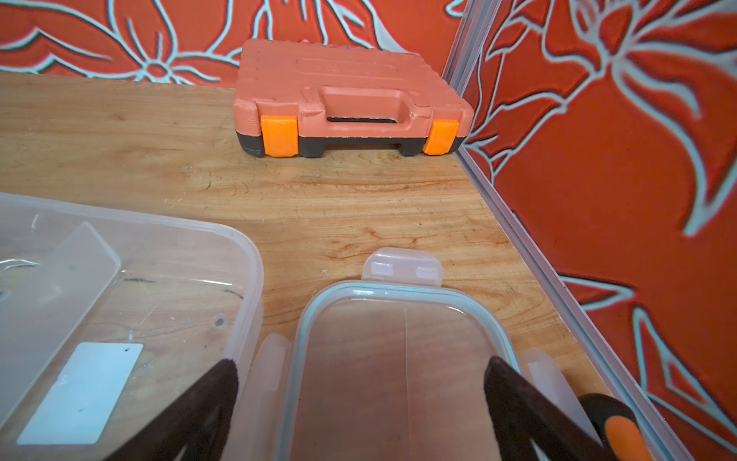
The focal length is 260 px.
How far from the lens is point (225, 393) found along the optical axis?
0.088m

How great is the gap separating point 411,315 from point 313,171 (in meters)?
0.172

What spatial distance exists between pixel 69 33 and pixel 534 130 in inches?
24.07

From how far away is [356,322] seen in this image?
0.605ft

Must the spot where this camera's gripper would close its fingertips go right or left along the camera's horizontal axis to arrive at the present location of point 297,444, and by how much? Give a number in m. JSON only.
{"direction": "left", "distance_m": 0.034}

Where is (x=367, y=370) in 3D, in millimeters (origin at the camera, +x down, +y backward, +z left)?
(87, -165, -5)

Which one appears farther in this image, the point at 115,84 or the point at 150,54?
the point at 150,54

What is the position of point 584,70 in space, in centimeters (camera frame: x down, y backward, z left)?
(-14.6, -26.2, -22.8)

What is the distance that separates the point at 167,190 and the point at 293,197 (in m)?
0.111

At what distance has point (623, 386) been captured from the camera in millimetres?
224

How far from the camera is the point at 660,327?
21.8 cm

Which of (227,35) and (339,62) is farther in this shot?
(227,35)

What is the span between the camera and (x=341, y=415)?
0.486 feet

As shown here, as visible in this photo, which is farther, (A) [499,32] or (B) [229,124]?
(A) [499,32]

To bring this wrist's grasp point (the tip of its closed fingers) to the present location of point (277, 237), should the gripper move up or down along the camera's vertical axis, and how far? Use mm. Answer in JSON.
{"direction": "up", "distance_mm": 40}

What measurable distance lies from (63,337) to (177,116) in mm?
248

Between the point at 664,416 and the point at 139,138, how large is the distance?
1.796 ft

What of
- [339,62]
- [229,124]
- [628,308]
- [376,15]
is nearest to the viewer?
[628,308]

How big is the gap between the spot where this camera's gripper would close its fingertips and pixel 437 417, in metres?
0.094

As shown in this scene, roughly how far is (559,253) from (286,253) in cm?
30.0

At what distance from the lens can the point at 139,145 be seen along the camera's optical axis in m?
0.267

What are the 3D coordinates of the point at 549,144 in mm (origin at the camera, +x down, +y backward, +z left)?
(-87, -300, -220)

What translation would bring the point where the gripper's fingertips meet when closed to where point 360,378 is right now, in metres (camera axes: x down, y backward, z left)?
(0.039, -0.067, 0.001)

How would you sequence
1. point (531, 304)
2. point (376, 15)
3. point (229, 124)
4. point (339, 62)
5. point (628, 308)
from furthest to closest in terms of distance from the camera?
point (376, 15)
point (339, 62)
point (229, 124)
point (628, 308)
point (531, 304)

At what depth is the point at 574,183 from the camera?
0.275 meters

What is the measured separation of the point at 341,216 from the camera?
0.813 feet

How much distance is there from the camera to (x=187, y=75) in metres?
0.392
